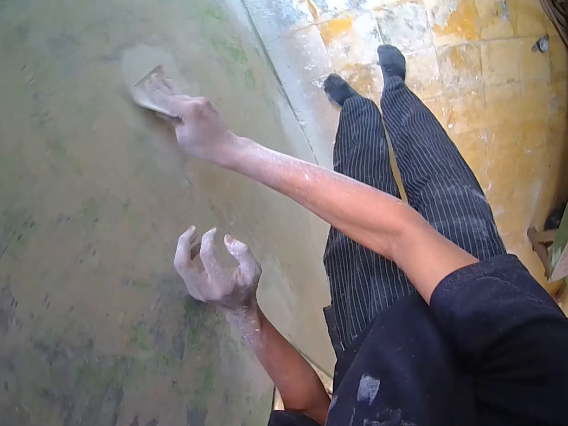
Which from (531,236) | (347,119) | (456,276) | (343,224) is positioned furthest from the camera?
(531,236)

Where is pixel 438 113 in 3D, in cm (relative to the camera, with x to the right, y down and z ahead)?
(64.3, -41.7, 100.9)

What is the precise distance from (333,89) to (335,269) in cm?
71.7

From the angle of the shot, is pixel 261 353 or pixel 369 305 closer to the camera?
pixel 261 353

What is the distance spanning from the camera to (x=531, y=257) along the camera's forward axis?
57.04 inches

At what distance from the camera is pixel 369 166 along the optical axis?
783 mm

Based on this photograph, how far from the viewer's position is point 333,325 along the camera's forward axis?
528 mm

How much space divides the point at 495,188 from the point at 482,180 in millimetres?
107

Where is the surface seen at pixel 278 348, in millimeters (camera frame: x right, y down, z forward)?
(-10, 193, 374)

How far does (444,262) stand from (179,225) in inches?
12.30

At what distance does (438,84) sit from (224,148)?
3.234ft

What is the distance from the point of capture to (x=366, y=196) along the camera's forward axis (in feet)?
1.03

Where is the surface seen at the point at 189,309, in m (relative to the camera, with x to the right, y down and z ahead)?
(-0.120, 0.122, 0.331)

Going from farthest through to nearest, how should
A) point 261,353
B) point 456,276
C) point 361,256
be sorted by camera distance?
point 361,256, point 261,353, point 456,276

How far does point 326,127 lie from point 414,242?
3.107 ft

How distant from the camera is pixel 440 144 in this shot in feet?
2.06

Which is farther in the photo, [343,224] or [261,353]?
[261,353]

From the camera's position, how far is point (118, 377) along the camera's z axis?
20.4 centimetres

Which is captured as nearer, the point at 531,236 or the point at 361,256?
the point at 361,256

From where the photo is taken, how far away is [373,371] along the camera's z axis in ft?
0.75

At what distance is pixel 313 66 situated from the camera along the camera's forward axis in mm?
955

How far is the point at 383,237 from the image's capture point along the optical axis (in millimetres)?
311

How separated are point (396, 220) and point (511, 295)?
155mm
